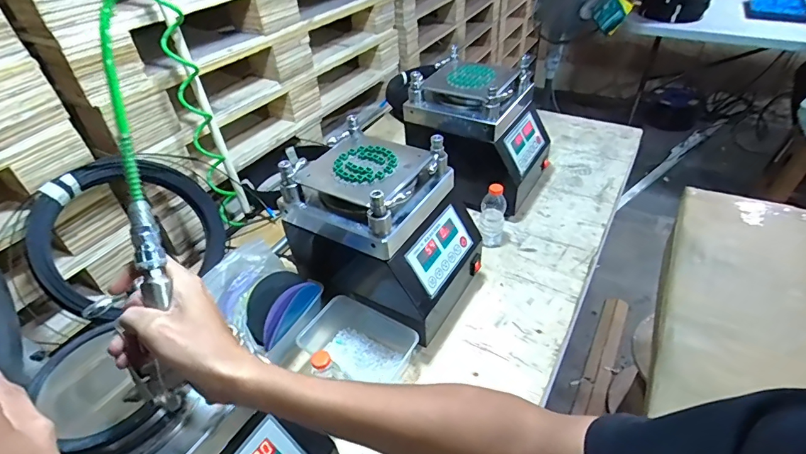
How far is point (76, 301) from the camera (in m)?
0.79
